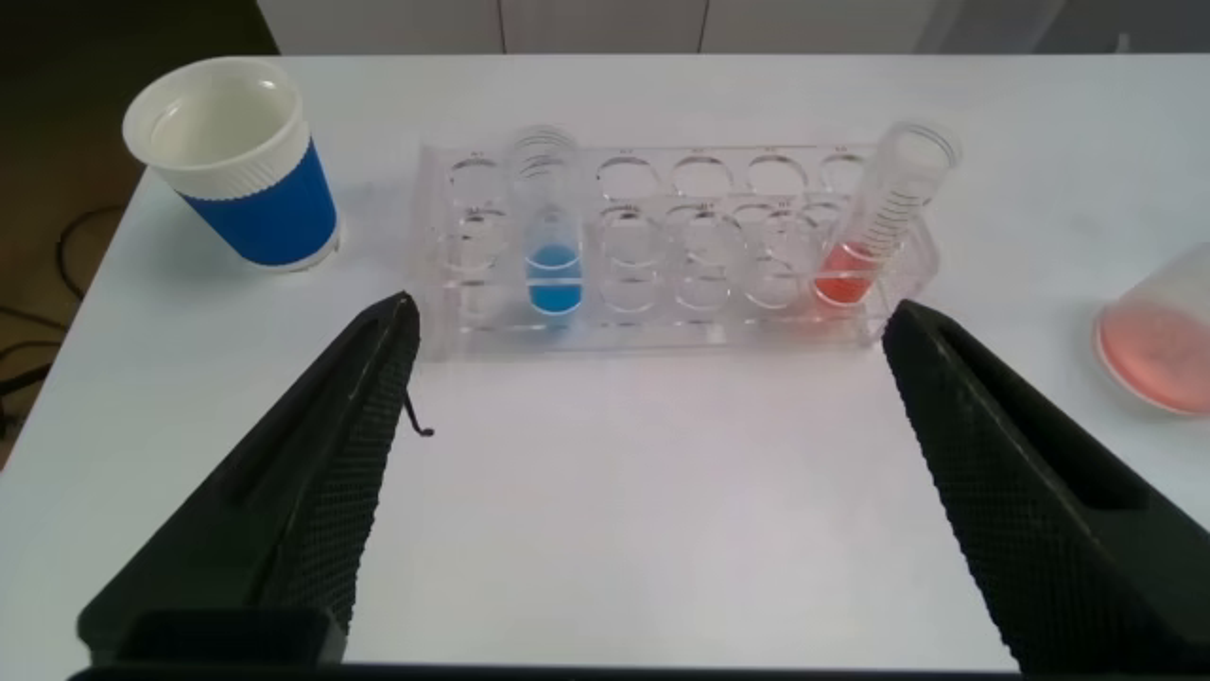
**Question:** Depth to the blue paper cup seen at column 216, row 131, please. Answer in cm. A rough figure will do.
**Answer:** 29 cm

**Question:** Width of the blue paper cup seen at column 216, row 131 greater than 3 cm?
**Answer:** yep

